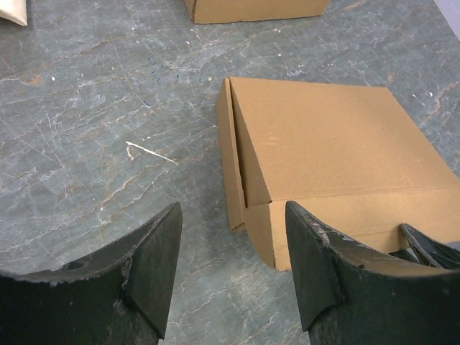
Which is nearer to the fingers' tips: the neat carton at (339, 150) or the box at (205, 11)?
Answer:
neat carton
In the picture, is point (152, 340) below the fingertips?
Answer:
yes
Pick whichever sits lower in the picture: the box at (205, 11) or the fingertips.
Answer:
the fingertips
